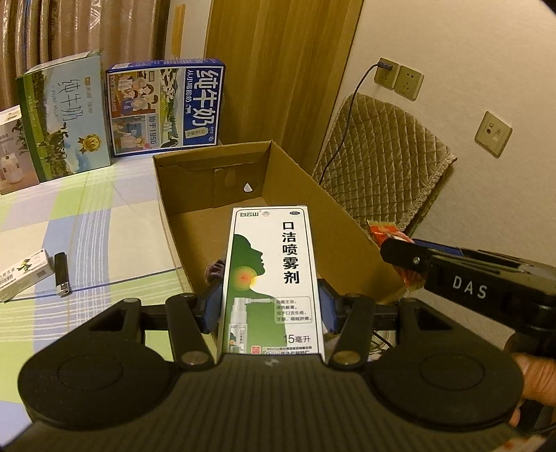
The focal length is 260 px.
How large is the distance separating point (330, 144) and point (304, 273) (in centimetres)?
79.4

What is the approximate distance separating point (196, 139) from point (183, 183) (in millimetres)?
257

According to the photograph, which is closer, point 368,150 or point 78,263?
point 78,263

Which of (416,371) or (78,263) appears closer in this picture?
(416,371)

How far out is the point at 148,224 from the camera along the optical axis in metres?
0.430

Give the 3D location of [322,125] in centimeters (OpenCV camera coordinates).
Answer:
(19.5, -36.4, 93.5)

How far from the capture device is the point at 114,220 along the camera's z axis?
41.9 cm

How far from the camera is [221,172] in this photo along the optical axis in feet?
1.440

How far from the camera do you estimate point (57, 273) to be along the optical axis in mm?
304

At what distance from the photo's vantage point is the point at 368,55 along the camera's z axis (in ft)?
2.288

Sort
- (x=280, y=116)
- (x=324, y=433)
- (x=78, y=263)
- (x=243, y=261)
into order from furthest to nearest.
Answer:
(x=280, y=116)
(x=78, y=263)
(x=243, y=261)
(x=324, y=433)

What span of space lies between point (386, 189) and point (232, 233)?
0.648 m

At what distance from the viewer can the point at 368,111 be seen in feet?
2.338

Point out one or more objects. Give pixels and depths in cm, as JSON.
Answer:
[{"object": "black lighter", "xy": [62, 274], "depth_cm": 30.6}, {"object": "checked tablecloth", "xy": [87, 226], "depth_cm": 39.4}, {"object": "open cardboard box", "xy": [174, 205], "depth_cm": 43.7}]

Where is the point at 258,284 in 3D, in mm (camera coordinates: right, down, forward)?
(-8, 35, 143)

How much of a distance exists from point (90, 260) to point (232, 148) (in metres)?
0.304

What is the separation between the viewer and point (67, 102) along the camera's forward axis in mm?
372

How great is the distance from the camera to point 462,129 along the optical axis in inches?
20.11
